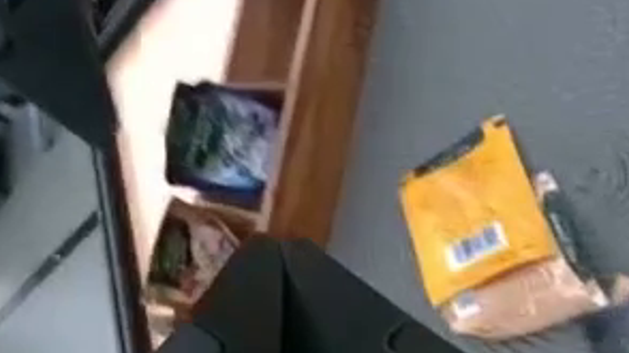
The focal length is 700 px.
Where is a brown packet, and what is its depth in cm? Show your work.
Position in the image: (540, 294)
Opposite edges: (526, 263), (547, 326)
Apparent size = sqrt((547 - 526)**2 + (326 - 263)**2) = 66 px
Real size ~ 2.8 cm
Distance = focal length * real size / apparent size = 700 * 2.8 / 66 = 29.7 cm
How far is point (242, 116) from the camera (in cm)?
42.7
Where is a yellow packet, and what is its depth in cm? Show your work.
Position in the image: (469, 200)
Opposite edges: (411, 233), (528, 185)
Apparent size = sqrt((528 - 411)**2 + (233 - 185)**2) = 126 px
Real size ~ 6.2 cm
Distance = focal length * real size / apparent size = 700 * 6.2 / 126 = 34.4 cm
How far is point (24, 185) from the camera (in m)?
2.96
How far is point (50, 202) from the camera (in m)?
2.73
